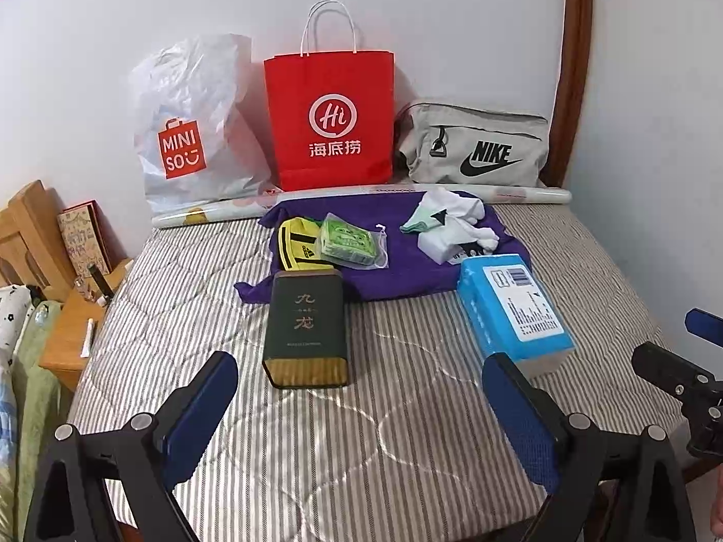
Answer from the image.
### Okay, the yellow-black garment located at (296, 245) versus the grey Nike pouch located at (473, 147): which one's closer to the camera?
(A) the yellow-black garment
(B) the grey Nike pouch
(A)

### What's the distance from my viewpoint to the blue tissue pack located at (514, 312)?
(A) 0.148m
(B) 0.312m
(B)

### Find the distance between the dark tin located at (307, 327) and the camera.
(A) 0.093m
(B) 0.529m
(C) 0.166m
(D) 0.297m
(D)

### Does the dark tin located at (307, 327) fit in 0.041m of space side to side?
(A) Yes
(B) No
(B)

### Depth to the striped table located at (314, 450), please.
(A) 0.377m
(B) 0.262m
(B)

### Which would the camera see as farther away: the paper roll located at (520, 194) or the purple cloth located at (407, 271)?
(A) the paper roll
(B) the purple cloth
(A)

### What's the range from the camera to the red paper bag located at (332, 117)?
(A) 0.520m
(B) 0.899m
(A)

